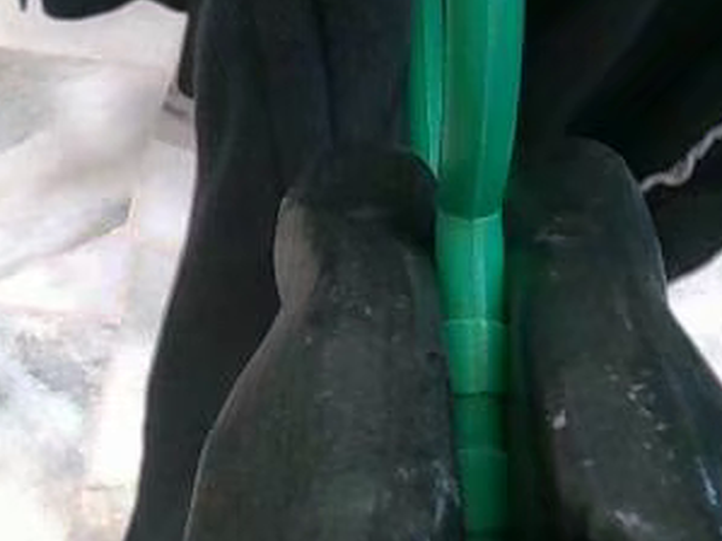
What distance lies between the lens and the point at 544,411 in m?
0.064

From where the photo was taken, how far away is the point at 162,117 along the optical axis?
3.450ft

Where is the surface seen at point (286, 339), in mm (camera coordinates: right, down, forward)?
(-5, 5, 68)

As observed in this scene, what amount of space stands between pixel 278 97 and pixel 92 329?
33.44 inches

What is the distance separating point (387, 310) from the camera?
69 millimetres

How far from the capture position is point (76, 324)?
36.60 inches

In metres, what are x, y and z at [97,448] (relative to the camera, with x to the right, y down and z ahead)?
(-0.230, 0.154, 0.878)

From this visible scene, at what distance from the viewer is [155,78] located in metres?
1.074

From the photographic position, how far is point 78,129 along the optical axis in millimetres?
1033

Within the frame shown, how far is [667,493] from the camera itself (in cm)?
5.7

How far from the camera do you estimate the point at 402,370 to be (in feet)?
0.210

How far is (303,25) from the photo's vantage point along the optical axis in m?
0.105

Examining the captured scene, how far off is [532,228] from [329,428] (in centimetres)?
2.6

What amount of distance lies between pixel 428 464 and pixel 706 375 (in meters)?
0.022

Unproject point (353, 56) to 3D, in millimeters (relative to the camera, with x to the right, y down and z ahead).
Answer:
(-1, -24, 107)
